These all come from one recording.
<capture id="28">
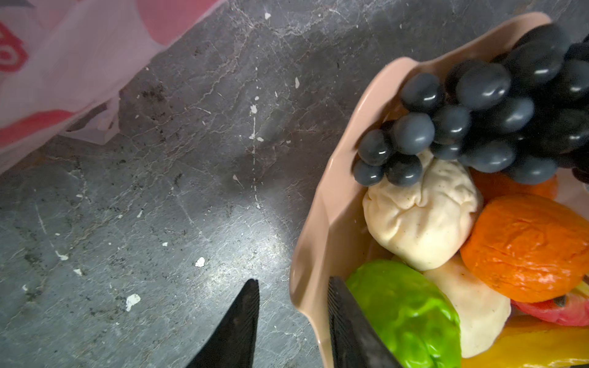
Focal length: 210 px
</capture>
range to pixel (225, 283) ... 0.161m
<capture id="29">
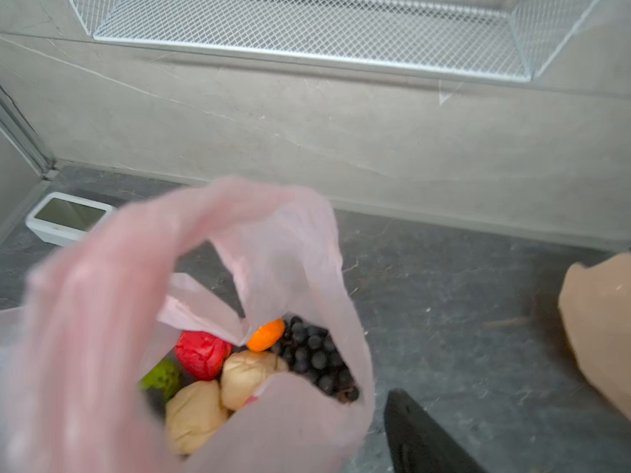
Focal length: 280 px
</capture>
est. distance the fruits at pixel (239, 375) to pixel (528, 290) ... 0.470m
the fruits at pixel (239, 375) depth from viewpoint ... 0.326m
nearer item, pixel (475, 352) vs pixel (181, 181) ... pixel (475, 352)
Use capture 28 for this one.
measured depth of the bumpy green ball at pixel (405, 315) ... 0.097m
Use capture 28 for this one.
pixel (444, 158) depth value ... 0.120m
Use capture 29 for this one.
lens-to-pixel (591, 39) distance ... 0.364m
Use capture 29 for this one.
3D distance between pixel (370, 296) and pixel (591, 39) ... 0.378m
